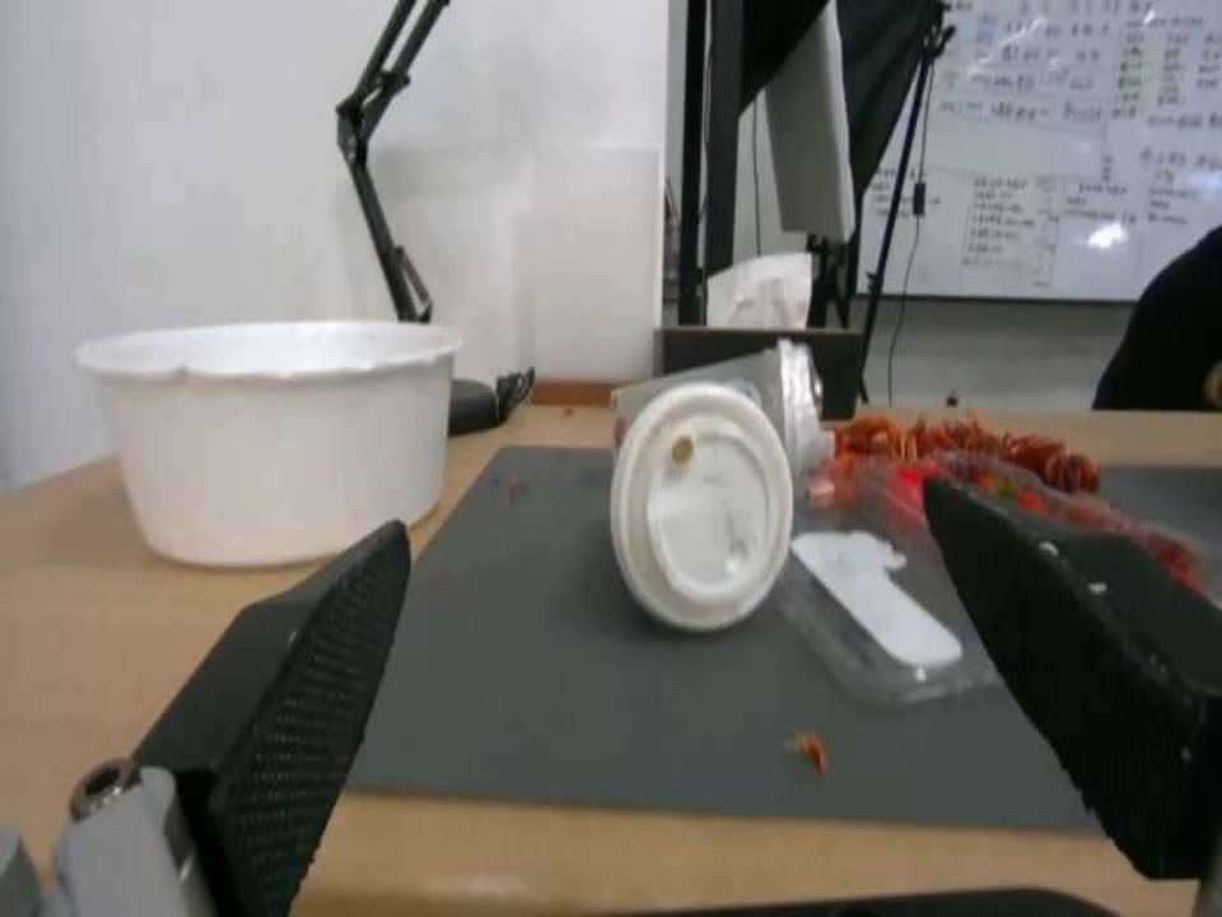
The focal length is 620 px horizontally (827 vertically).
**Question:** So how far is the white bowl from the white-lidded cup, in centimeters? Reply in plain English.
**Answer:** Around 23 centimetres.

**Question:** What width must the gripper clear to close on the white-lidded cup, in centimeters? Reply in plain English.
**Answer:** Something like 9 centimetres.

**Question:** Which is nearer to us in this shot, the white bowl or the white-lidded cup? Reply in plain English.
**Answer:** It's the white-lidded cup.

